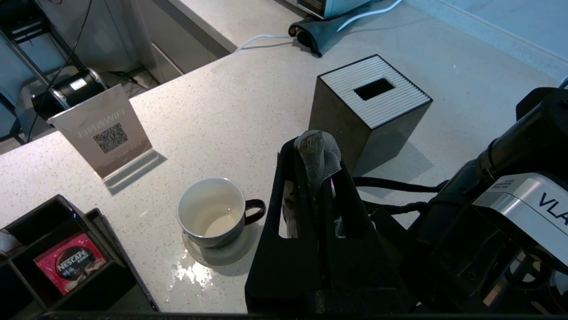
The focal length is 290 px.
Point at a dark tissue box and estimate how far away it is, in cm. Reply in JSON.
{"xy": [372, 102], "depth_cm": 43.2}
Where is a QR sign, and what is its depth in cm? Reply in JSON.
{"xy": [106, 134], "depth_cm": 44.6}
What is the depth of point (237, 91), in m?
0.64
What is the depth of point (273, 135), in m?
0.58
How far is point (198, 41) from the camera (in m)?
0.90
